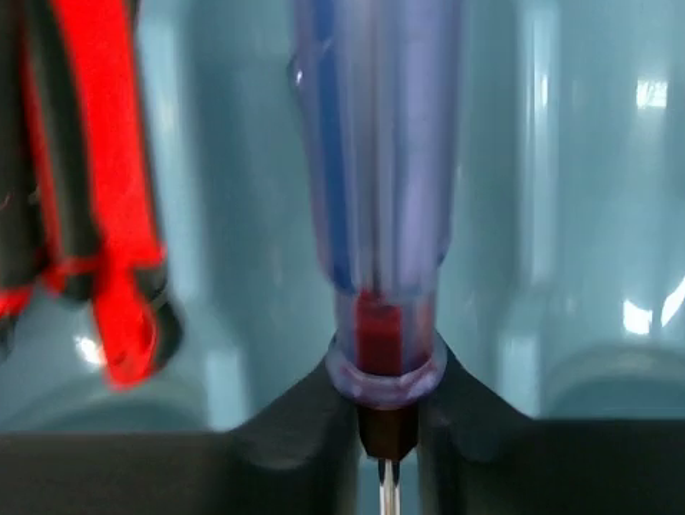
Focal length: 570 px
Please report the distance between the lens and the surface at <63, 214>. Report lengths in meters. Approximately 0.232 meters.
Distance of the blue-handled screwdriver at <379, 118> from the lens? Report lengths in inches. About 2.7 inches.
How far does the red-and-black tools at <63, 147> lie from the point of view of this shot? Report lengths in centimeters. Depth: 22.6 centimeters.
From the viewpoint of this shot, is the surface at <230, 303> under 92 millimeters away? no
